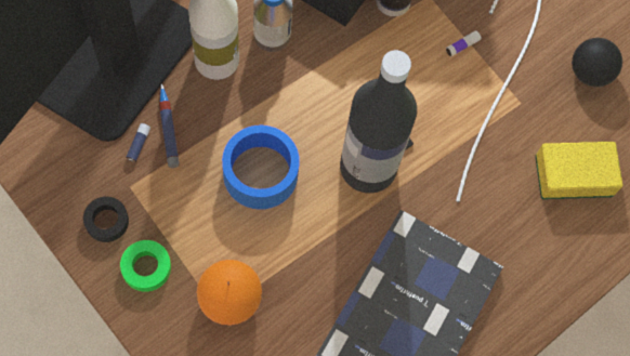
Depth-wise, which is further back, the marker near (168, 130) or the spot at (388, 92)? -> It would be the marker near (168, 130).
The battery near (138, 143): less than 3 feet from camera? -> No.
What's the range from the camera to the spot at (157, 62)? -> Looks like 4.6 feet.
